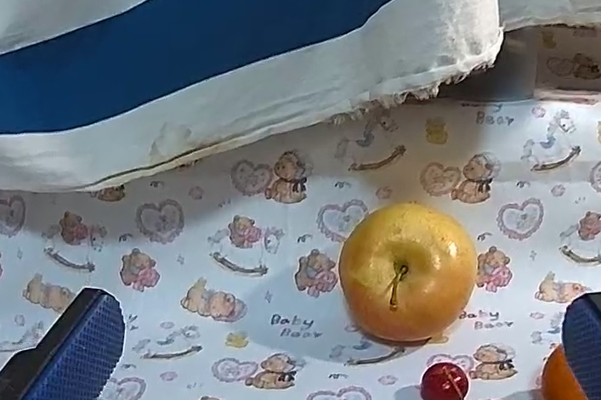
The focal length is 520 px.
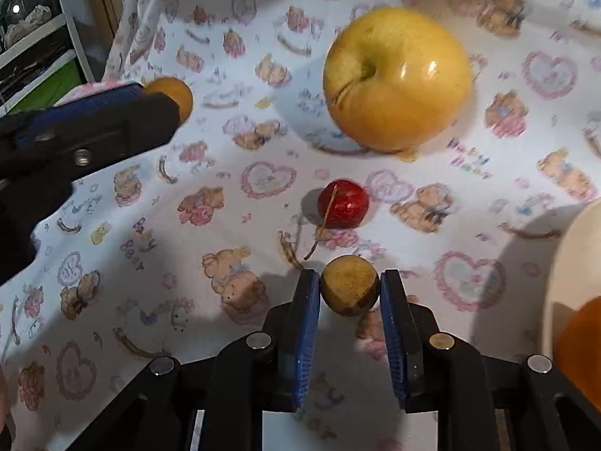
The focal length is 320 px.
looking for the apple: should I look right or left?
right
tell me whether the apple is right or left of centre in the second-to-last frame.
right
